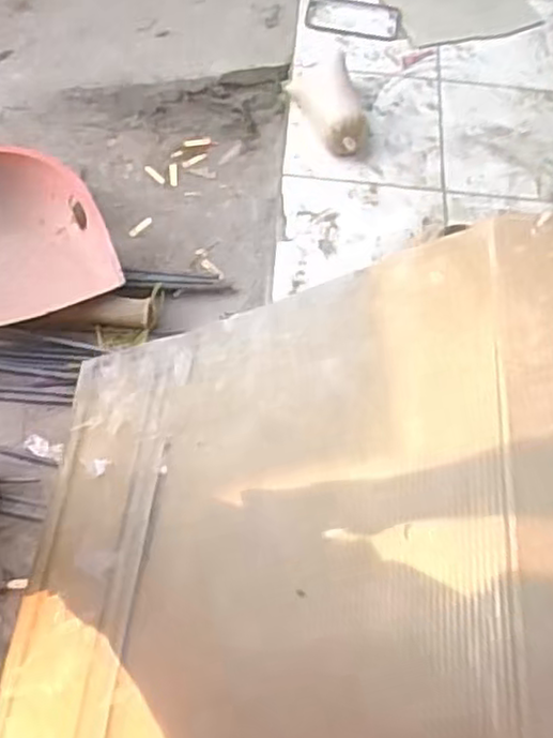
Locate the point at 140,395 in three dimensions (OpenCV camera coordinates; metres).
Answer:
(-0.178, 0.035, 0.978)

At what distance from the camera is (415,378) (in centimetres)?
72.4

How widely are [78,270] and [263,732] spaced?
102.4cm

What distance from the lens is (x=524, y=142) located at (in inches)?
59.77

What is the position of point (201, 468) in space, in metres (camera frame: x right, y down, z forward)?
(-0.084, 0.112, 0.840)

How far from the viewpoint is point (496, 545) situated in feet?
1.97

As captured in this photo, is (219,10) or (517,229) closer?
(517,229)

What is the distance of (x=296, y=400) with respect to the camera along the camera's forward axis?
80.5 cm

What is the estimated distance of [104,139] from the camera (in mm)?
1700

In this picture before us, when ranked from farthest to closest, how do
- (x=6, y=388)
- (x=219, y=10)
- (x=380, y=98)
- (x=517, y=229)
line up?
(x=219, y=10)
(x=380, y=98)
(x=6, y=388)
(x=517, y=229)

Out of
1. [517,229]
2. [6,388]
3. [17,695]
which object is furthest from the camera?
[6,388]

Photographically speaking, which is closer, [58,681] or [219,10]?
[58,681]

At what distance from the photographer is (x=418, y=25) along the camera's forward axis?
5.502 feet

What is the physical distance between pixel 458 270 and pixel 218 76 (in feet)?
3.58

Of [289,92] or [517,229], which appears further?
[289,92]

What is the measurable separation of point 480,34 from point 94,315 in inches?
41.41

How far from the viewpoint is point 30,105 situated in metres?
1.71

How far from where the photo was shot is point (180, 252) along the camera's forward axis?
61.92 inches

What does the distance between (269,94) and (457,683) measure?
1.38 meters

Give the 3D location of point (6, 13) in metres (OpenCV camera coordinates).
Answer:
(-0.695, -0.915, 1.913)

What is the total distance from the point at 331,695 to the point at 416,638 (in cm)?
8.5

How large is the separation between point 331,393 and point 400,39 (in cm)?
116.2

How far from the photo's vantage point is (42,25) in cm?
184.4
